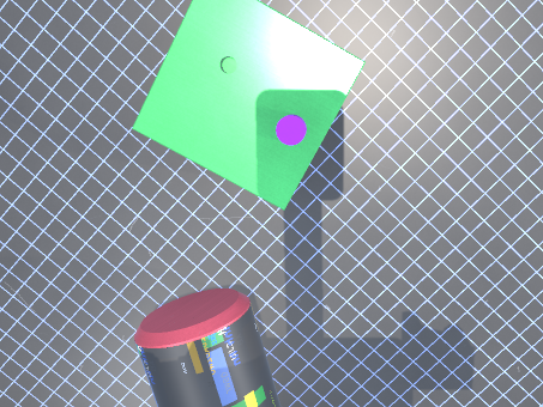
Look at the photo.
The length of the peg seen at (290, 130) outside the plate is 9 millimeters.
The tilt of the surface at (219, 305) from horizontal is 90 degrees.
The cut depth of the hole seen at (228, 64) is 5 millimeters.
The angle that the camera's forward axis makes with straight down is 13 degrees.
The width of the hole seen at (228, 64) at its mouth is 6 millimeters.
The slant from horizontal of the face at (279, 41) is 0 degrees.
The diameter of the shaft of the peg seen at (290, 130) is 11 millimeters.
